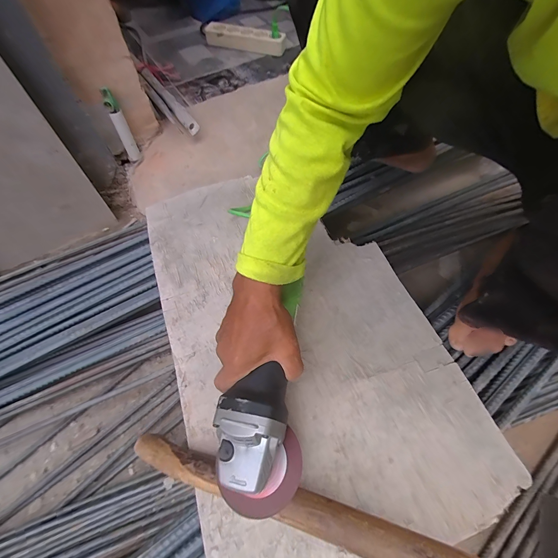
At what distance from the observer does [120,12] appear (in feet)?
2.879

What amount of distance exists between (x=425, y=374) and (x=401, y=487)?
0.145 metres

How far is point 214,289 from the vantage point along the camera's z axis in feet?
1.669

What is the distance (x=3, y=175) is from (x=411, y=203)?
82.6cm

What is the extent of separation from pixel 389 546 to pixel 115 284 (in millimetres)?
528

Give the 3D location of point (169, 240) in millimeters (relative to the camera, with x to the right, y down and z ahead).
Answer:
(-200, -70, 547)

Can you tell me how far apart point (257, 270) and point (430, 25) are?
0.765 ft

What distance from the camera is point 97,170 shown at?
0.638 metres

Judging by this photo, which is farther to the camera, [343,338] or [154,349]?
[154,349]

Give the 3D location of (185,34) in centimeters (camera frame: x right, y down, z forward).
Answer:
(-28.7, -75.0, 91.7)

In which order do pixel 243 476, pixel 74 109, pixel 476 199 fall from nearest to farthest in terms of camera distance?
pixel 243 476, pixel 74 109, pixel 476 199

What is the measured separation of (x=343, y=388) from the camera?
1.392ft

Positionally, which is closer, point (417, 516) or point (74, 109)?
point (417, 516)

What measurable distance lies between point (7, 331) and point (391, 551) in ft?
2.002

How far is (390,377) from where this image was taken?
42.4 cm

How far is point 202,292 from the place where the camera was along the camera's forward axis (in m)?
0.509

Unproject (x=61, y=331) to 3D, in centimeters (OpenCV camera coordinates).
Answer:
(-36.9, 9.0, 50.8)

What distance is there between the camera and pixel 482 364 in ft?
1.461

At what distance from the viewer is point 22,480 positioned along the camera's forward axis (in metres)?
0.449

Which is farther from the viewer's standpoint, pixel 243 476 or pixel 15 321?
pixel 15 321

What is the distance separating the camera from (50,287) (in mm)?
527

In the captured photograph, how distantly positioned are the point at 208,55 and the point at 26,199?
25.17 inches

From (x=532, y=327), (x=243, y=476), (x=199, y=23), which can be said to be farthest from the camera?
(x=199, y=23)
